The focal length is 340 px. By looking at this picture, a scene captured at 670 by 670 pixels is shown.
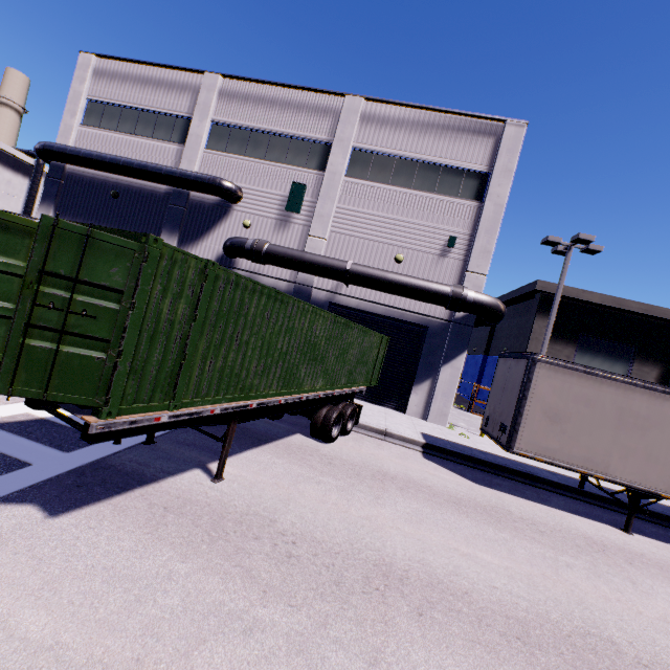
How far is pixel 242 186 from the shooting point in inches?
707

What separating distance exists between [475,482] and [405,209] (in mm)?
12618

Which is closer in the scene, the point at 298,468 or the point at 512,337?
the point at 298,468

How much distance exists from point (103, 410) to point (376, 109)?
1883 cm

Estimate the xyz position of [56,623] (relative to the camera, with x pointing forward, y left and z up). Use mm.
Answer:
(2957, 2463, -2546)

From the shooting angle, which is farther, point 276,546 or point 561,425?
point 561,425

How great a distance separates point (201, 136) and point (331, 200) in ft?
26.7

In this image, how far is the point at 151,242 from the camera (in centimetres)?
377

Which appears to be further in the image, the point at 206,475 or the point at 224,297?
the point at 206,475

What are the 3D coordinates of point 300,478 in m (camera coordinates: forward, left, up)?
(7.04, 0.71, -3.02)

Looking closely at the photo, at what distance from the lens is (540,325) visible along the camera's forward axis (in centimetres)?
2483

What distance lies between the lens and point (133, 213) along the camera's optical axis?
18.8 meters

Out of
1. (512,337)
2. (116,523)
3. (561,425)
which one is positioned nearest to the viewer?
(116,523)

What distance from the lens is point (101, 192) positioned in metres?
19.1

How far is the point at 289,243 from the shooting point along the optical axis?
17.5 meters

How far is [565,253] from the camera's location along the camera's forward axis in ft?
51.9

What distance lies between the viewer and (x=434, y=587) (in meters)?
4.75

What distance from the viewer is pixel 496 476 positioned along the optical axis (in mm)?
10945

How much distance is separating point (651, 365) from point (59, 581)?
108ft

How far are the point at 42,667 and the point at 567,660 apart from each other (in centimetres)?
550

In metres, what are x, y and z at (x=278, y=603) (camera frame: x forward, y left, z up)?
(3.79, 0.63, -3.04)

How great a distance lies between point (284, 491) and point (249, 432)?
295 cm

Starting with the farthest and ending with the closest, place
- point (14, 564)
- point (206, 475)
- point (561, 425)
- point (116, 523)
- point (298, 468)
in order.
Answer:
point (561, 425)
point (298, 468)
point (206, 475)
point (116, 523)
point (14, 564)
